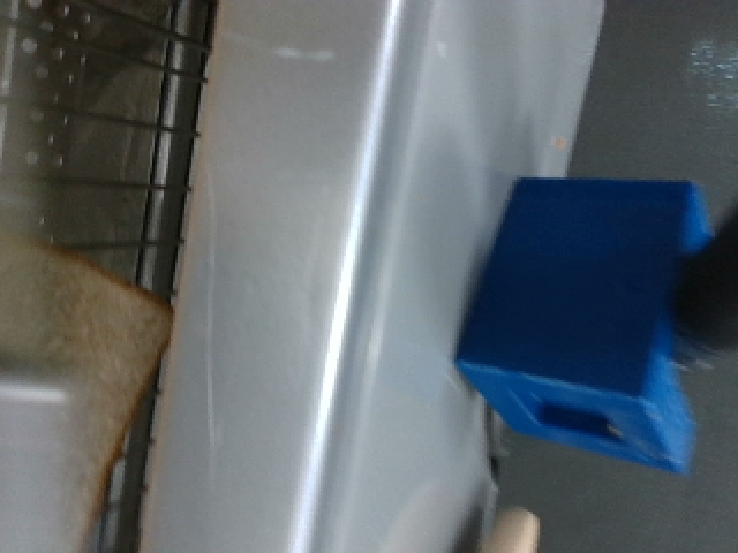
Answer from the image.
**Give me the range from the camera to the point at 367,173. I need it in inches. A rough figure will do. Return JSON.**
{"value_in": 4}

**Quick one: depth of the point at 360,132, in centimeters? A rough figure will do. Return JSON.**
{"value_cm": 9}

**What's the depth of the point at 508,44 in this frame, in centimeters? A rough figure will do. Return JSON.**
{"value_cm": 14}

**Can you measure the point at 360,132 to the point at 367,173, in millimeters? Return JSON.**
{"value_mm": 6}

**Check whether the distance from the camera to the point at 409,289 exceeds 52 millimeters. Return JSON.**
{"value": true}

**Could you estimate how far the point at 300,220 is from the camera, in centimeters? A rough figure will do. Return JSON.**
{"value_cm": 10}

